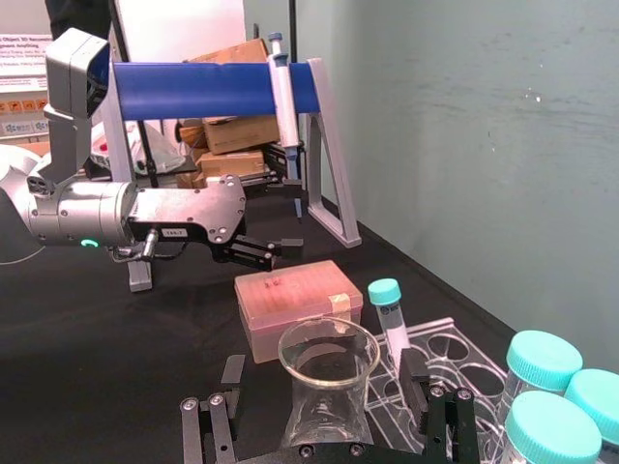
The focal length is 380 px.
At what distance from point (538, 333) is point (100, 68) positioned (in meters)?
0.31

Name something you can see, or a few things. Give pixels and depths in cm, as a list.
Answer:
- white poster [24,57]: 200.4 cm

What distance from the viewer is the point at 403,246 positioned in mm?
1210

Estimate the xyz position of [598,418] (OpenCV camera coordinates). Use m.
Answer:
(0.129, 0.082, 0.168)

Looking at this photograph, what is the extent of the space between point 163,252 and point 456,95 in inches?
29.10

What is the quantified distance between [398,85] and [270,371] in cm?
95.3

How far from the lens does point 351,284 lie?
394 millimetres

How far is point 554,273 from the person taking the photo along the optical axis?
29.30 inches

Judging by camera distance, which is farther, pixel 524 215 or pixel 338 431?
pixel 524 215

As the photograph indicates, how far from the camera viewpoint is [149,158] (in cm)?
114.3

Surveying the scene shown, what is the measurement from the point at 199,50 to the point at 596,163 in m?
2.35

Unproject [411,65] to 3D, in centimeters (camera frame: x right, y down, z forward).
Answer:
(27.8, -45.0, 101.5)

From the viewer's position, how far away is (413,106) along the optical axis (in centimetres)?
103.8

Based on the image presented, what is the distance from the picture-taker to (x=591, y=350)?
0.70 meters

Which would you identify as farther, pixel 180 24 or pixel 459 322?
pixel 180 24

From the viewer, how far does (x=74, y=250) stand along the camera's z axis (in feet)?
1.94

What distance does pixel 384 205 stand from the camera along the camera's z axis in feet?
4.16

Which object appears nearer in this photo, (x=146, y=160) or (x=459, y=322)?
(x=459, y=322)
